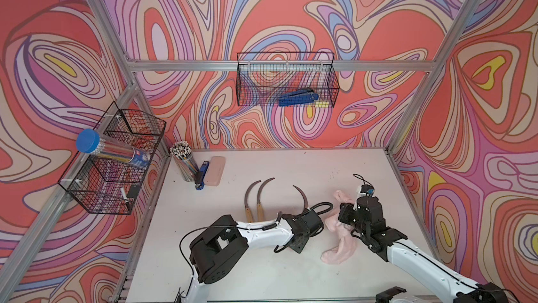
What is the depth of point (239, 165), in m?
1.159
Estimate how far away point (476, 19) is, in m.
0.755
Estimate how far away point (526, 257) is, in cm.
60.7
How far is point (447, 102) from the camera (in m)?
0.855
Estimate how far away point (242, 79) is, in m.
0.987
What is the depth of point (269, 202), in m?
1.020
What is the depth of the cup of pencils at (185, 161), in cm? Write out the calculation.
True size ≈ 19.5 cm
Endpoints: (178, 141), (192, 181)
Size in pixels = √((192 - 178)² + (181 - 141)²) = 42 px
Focal length ≈ 230 px
Depth = focal length × true size / size in pixels = 230 × 19.5 / 42 = 106.8 cm
